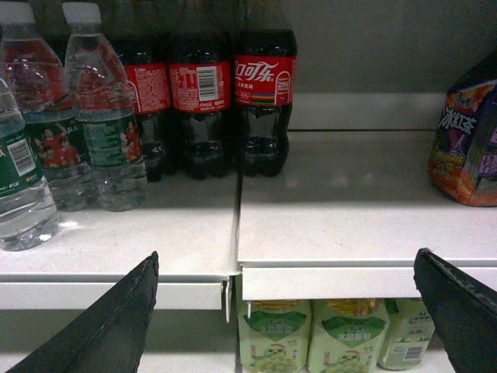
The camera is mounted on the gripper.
The separation between the fingertips and the purple packet measures 36 cm.
